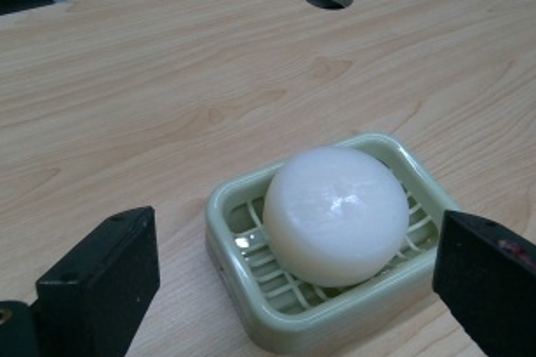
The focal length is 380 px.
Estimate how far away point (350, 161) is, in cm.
17.9
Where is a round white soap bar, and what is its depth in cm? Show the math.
Location: (336, 215)
Endpoints: (263, 215), (408, 215)
Apparent span = 408 - 263 = 145 px
Physical span ≈ 6.5 cm
Depth = focal length · physical span / apparent span = 380 · 6.5 / 145 = 17.0 cm
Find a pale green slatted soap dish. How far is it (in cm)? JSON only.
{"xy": [300, 331], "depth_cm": 15.9}
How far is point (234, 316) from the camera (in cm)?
19.0
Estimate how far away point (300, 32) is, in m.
0.323
